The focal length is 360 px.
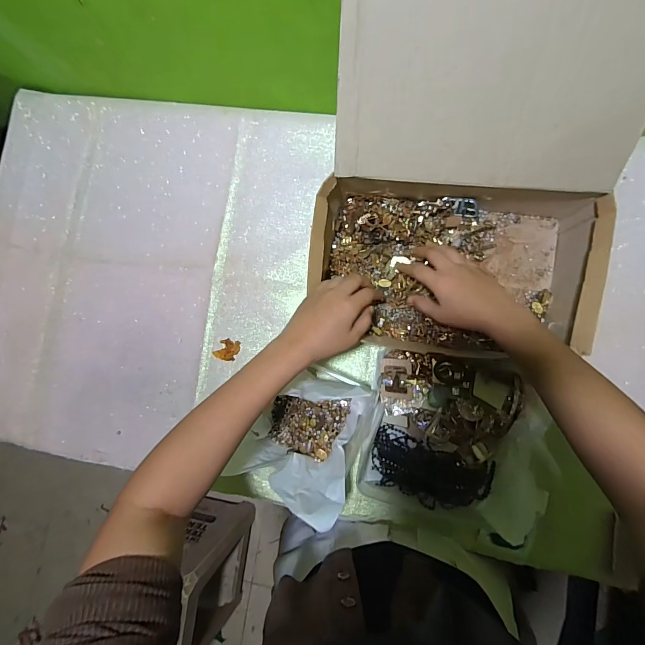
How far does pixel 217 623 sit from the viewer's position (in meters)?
1.062

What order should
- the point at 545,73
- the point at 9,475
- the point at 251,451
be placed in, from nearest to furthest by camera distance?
the point at 545,73 → the point at 251,451 → the point at 9,475

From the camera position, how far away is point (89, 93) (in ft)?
1.991

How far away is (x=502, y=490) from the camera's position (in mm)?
444

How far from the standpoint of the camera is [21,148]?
0.607 m

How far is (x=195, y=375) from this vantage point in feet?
1.856

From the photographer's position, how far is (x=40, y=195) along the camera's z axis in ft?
1.996

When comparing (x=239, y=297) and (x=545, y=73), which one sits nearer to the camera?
(x=545, y=73)

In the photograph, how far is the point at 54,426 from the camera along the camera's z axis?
57.5 centimetres

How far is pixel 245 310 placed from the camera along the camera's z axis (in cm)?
55.7

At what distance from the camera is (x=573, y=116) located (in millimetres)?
373

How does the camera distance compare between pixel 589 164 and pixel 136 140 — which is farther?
pixel 136 140

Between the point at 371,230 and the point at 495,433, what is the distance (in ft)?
1.065

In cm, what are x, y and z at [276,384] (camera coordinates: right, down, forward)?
(-4.7, 6.4, 36.5)

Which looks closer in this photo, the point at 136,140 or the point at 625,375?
the point at 625,375

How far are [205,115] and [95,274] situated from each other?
0.322 m

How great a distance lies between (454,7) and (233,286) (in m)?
0.426

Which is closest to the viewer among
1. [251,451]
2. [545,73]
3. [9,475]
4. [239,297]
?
[545,73]

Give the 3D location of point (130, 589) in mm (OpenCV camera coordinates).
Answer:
(-128, 178, 236)

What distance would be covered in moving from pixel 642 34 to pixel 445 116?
6.86 inches

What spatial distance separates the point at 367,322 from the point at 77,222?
532mm

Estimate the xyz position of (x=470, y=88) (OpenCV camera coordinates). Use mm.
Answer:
(156, -247, 376)

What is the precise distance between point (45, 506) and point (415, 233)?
1739mm
